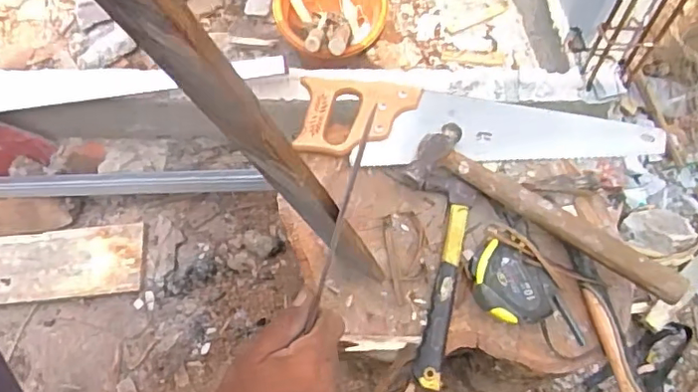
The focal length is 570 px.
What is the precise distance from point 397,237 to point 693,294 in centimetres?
83.6

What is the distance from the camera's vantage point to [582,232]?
2.115 ft

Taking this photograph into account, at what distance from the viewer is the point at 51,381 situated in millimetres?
1254

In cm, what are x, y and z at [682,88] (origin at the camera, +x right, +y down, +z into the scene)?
(86.5, -28.0, 148.3)

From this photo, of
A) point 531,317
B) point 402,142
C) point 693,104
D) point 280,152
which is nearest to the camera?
point 280,152

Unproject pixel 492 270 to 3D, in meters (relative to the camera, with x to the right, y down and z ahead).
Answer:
(0.166, 0.086, 0.662)

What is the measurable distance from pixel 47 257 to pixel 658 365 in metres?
1.354

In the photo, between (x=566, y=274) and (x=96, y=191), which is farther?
(x=96, y=191)

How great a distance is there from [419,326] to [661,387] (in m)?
0.743

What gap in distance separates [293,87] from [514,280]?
70.1 centimetres

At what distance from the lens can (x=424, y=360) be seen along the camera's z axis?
2.171 ft

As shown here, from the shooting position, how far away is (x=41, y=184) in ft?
4.188

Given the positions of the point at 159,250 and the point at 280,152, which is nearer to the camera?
the point at 280,152

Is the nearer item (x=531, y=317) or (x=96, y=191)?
(x=531, y=317)

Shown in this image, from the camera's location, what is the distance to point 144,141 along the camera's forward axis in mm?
1375

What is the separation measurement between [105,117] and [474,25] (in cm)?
90.1

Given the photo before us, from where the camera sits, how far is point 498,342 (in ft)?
2.219

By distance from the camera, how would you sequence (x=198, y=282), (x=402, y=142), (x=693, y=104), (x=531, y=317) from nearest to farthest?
(x=531, y=317) < (x=402, y=142) < (x=198, y=282) < (x=693, y=104)

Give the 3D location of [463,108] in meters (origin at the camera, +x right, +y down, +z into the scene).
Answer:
(0.152, -0.115, 0.756)

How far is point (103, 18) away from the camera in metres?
1.438

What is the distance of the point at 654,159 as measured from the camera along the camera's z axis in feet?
4.625

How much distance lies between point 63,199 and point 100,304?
25.6 cm

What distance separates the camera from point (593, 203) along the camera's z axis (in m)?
0.716
